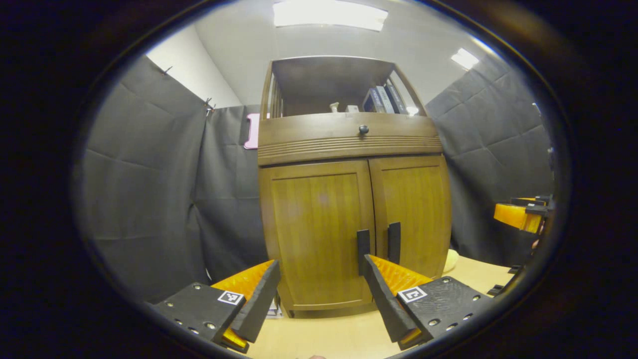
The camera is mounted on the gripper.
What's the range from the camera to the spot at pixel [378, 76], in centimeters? 28.5cm
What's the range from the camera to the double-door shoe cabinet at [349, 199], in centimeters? 16.4cm
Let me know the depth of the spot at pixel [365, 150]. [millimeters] 173mm
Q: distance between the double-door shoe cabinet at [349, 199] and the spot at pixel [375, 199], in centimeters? 3.0cm
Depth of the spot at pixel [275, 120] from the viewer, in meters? 0.176m
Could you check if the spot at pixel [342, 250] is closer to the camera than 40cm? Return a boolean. true
